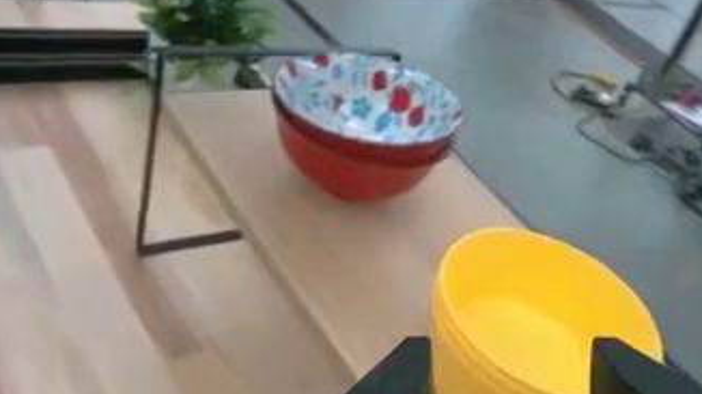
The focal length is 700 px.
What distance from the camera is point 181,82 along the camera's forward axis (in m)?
0.715

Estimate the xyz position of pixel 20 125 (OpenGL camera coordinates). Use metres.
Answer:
(-0.297, 0.063, -0.685)

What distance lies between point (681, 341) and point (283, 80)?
2.068m

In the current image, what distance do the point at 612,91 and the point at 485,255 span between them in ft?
11.889

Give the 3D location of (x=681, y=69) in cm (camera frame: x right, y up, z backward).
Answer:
(175.6, 68.0, -355.3)

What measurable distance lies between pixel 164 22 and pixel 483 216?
401 millimetres

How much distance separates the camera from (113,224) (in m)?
0.610

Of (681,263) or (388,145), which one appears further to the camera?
(681,263)

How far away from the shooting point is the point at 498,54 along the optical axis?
3.691m

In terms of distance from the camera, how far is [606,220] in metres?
2.618

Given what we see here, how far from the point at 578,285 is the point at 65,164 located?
1.555 feet

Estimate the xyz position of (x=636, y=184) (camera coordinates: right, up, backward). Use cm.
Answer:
(124.3, 5.9, -291.6)

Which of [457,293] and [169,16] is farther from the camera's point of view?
[169,16]

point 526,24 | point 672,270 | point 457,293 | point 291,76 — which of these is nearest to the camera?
point 457,293

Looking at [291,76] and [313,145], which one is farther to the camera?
[291,76]

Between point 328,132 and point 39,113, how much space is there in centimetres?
41.9

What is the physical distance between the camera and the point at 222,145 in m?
0.480

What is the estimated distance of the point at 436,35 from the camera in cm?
368.1

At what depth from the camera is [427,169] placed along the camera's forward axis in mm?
427

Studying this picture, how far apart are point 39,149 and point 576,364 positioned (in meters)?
0.513

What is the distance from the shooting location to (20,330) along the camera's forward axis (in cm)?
50.3

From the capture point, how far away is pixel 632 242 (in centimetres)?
252.9

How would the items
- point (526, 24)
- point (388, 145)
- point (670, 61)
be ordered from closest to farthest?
point (388, 145)
point (670, 61)
point (526, 24)
